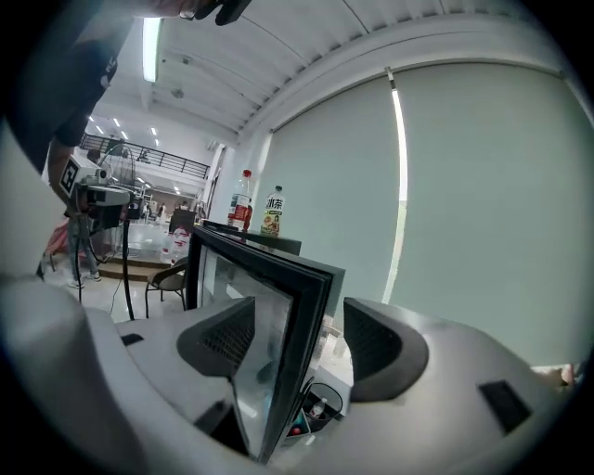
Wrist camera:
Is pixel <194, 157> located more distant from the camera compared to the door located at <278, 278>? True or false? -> true
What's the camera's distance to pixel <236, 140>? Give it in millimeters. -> 2517 mm
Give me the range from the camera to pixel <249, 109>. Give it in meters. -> 1.795 m
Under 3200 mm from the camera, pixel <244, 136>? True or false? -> true
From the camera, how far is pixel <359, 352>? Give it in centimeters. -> 6.9 cm
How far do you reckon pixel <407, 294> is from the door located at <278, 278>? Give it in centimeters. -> 76.0 cm
